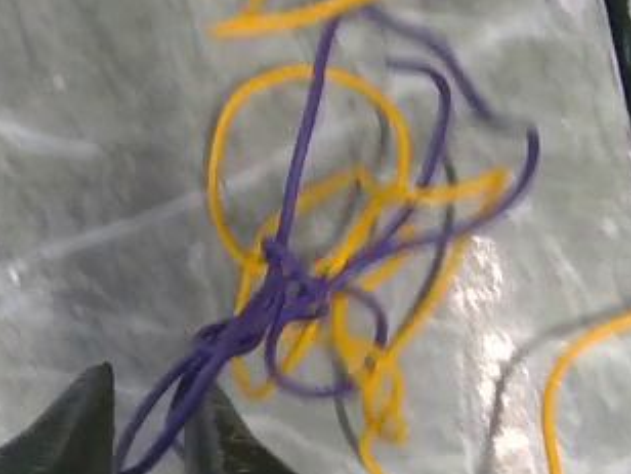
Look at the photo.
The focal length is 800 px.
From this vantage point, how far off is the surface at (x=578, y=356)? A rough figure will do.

17 centimeters.

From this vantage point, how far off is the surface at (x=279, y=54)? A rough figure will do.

16 centimeters.

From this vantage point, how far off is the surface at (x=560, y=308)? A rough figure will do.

17 centimeters.

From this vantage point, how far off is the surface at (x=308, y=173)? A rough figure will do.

17 centimeters.

